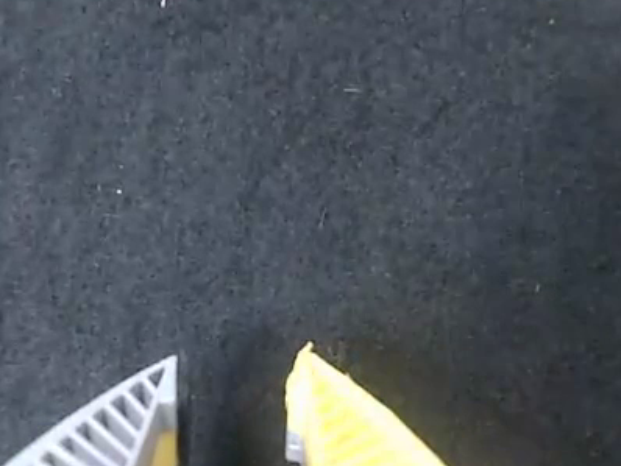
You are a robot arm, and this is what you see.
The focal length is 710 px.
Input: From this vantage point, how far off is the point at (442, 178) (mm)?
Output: 150
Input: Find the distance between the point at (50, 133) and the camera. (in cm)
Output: 14.6
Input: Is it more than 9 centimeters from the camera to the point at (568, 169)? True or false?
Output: true
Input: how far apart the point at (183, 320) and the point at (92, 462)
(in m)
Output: 0.046
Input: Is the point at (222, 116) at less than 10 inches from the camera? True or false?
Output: true
